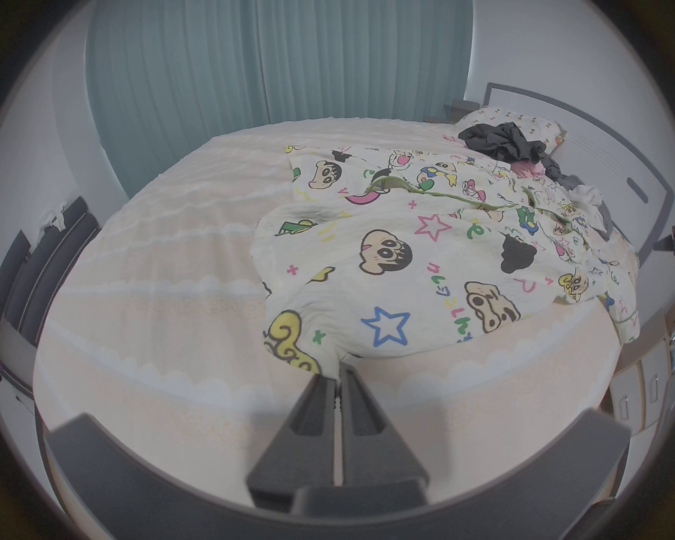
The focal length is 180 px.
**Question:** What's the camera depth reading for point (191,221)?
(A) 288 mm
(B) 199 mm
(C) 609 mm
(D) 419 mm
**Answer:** B

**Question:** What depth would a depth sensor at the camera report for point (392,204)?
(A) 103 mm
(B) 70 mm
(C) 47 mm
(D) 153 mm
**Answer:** D

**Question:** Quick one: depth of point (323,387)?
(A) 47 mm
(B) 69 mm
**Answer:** B

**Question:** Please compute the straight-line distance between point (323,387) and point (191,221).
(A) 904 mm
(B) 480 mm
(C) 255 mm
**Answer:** C

